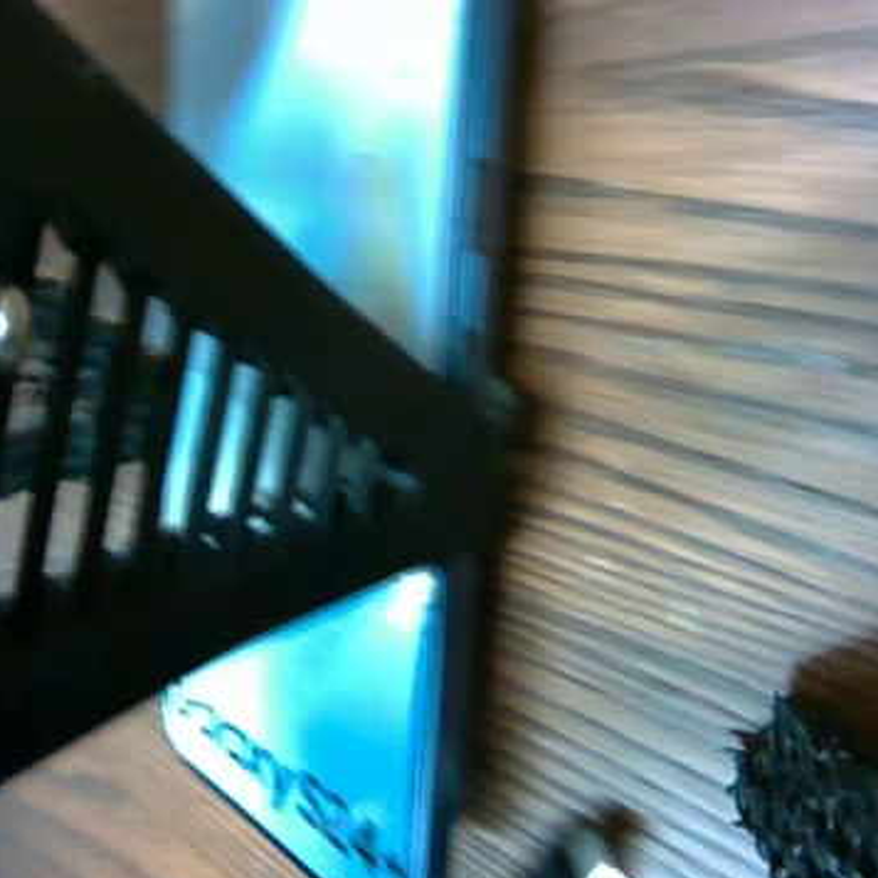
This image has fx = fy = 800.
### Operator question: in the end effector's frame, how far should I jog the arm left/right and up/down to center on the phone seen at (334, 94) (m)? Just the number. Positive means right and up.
(-0.01, 0.07)

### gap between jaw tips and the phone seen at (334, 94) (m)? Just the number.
0.10

